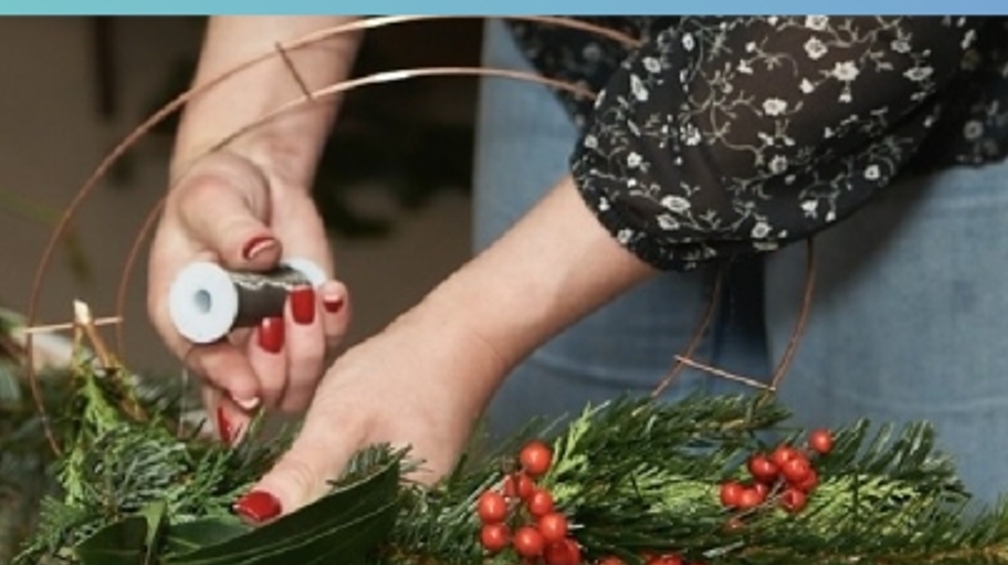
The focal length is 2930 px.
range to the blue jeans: 5.1 ft
